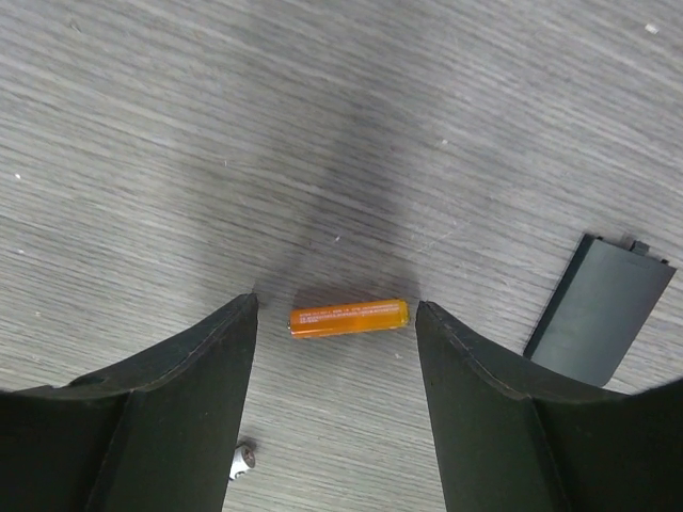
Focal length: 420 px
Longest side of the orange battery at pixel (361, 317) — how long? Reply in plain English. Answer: The overall length of the orange battery at pixel (361, 317) works out to 1.7 inches.
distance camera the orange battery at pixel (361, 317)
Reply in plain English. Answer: The depth of the orange battery at pixel (361, 317) is 5.8 inches.
